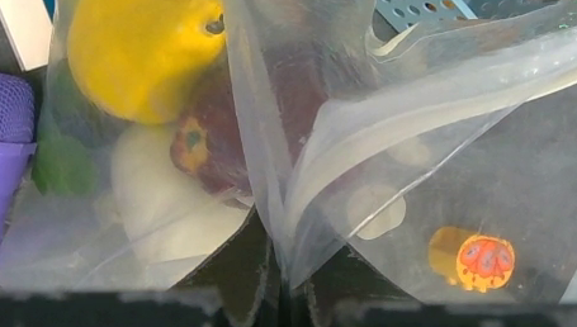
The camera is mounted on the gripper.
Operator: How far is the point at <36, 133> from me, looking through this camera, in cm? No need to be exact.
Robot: The point at <36, 133> sits about 27 cm away.
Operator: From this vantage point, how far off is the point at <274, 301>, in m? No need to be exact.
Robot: 0.08 m, roughly.
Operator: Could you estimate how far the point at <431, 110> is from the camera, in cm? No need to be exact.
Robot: It's roughly 11 cm from the lens.
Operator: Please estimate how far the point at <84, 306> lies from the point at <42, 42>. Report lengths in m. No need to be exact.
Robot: Estimated: 0.26 m.
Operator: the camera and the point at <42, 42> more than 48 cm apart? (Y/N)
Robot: N
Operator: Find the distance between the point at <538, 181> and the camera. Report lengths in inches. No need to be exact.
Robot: The point at <538, 181> sits about 19 in away.
